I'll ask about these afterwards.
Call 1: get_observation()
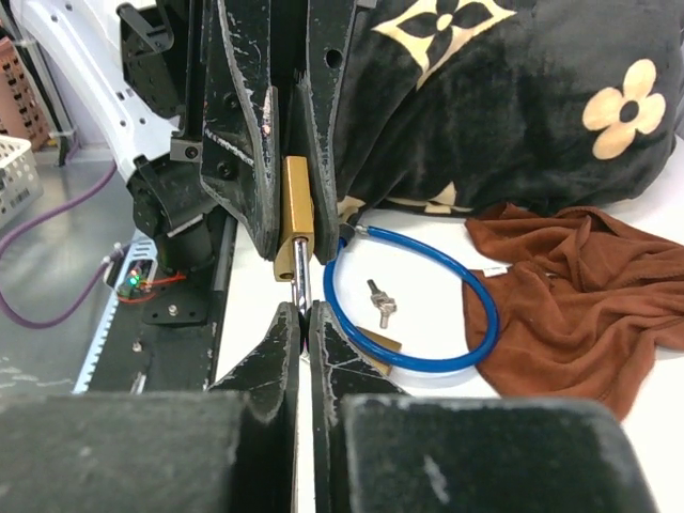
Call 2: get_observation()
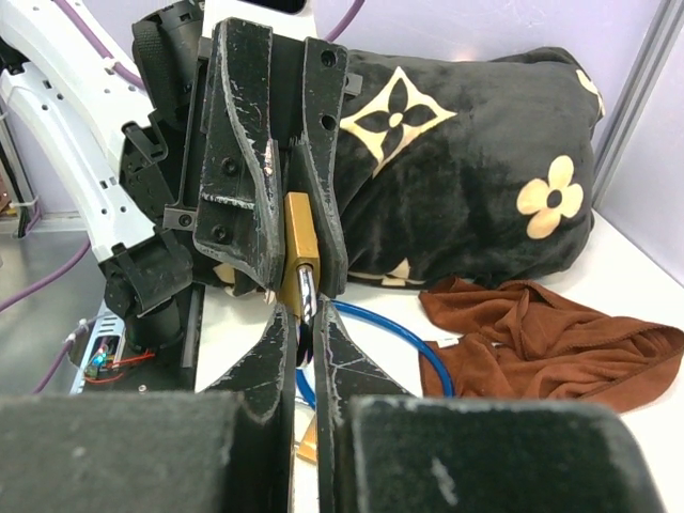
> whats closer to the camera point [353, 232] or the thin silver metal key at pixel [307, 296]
The thin silver metal key at pixel [307, 296].
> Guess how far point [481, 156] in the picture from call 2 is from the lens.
Approx. 0.589 m.
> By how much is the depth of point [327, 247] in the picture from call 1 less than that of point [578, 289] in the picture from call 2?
0.533 m.
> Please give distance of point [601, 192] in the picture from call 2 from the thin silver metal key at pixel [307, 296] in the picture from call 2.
Approx. 0.919 m.
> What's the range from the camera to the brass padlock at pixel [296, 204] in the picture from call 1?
Approx. 0.151 m.
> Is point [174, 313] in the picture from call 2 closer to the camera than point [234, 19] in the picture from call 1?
Nope.
